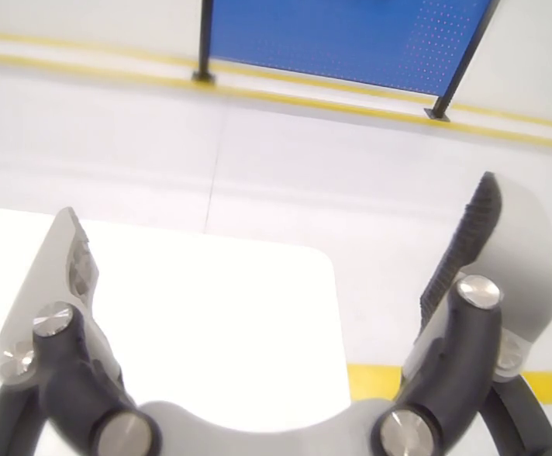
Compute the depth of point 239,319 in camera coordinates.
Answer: It's 41.6 centimetres away.
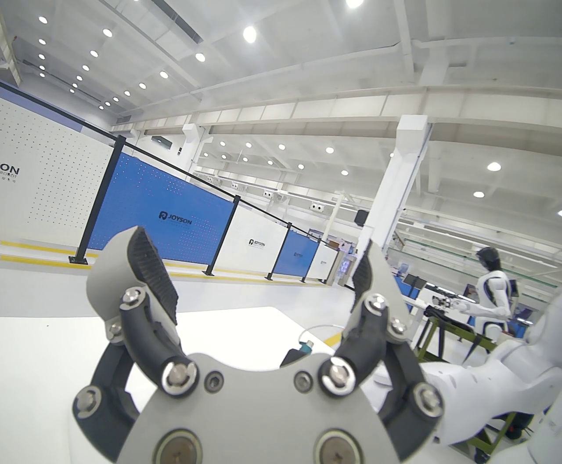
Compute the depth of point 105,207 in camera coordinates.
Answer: It's 190.4 centimetres away.
